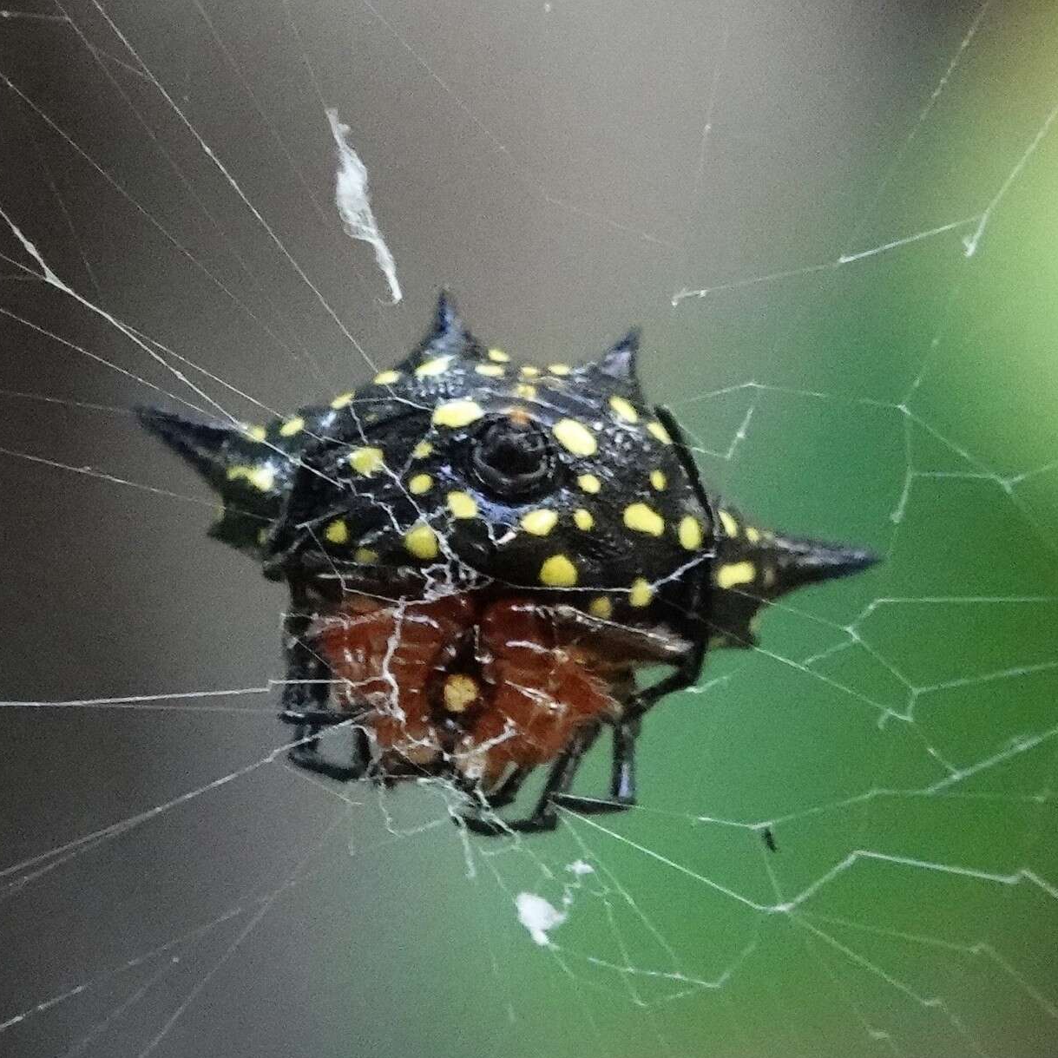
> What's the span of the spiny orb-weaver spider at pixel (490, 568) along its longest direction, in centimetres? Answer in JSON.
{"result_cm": 1.2}
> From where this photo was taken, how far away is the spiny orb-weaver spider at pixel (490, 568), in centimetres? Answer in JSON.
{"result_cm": 1.9}
